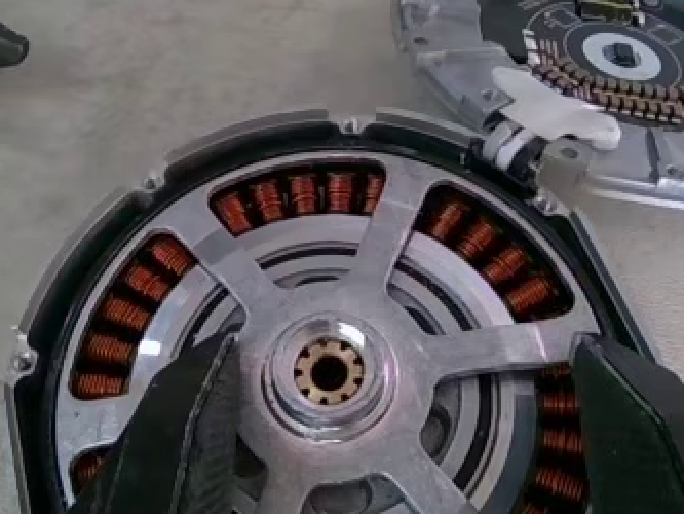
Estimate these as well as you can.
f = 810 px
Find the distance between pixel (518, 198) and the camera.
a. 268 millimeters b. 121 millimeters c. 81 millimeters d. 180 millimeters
b

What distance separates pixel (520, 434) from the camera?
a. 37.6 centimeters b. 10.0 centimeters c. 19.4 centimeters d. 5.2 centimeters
b

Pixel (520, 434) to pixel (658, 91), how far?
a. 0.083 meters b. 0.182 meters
a

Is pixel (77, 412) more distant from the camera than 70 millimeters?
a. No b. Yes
b

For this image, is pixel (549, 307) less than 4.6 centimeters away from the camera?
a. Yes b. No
b

